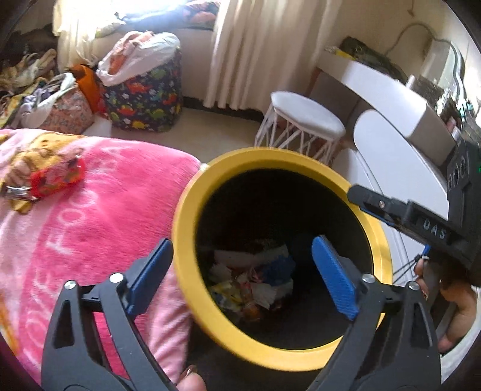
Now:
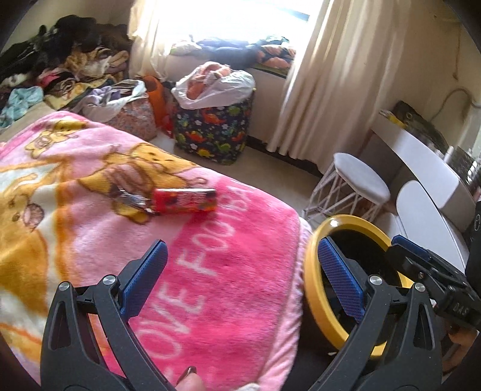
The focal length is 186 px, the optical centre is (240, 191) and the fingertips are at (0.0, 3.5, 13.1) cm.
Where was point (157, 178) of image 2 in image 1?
[41, 163]
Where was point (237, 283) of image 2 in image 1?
[91, 262]
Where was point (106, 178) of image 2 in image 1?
[5, 180]
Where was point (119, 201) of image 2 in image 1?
[8, 197]
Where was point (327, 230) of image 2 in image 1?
[219, 171]
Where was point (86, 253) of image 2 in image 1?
out of view
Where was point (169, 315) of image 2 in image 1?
[41, 302]
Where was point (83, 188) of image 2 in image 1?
out of view
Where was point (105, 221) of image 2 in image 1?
[6, 221]
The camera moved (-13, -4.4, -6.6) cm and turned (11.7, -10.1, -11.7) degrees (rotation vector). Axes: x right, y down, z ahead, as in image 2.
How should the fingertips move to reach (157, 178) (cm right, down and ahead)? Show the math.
Same point in image 1: (41, 163)
Lens distortion: too large to triangulate
Depth ≈ 28.0 cm
Right of the camera ≈ -13.5 cm
Down from the camera ≈ -2.1 cm
Offset = (right, down, depth) - fingertips = (-13.5, -2.1, 28.0) - (0.0, 3.5, 13.1) = (-13.5, -5.6, 14.9) cm
Between the fingers? no
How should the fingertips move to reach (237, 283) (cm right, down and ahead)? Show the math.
Same point in image 1: (91, 262)
Lens distortion: too large to triangulate
Depth ≈ 20.1 cm
Right of the camera ≈ -0.3 cm
Down from the camera ≈ 11.0 cm
Offset = (right, down, depth) - fingertips = (-0.3, 11.0, 20.1) - (0.0, 3.5, 13.1) = (-0.3, 7.5, 7.0) cm
Between the fingers? no
